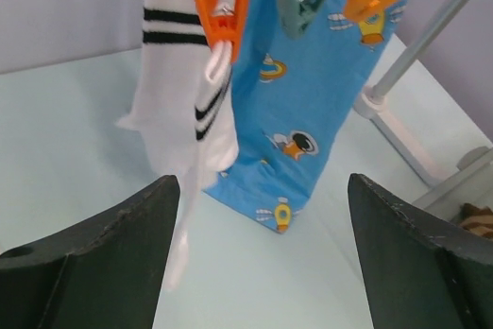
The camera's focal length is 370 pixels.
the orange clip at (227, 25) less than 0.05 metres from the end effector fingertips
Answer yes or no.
no

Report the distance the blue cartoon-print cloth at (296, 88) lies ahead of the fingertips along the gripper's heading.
18.9 centimetres in the pointing direction.

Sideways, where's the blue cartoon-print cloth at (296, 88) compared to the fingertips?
Looks like 3.2 centimetres right.

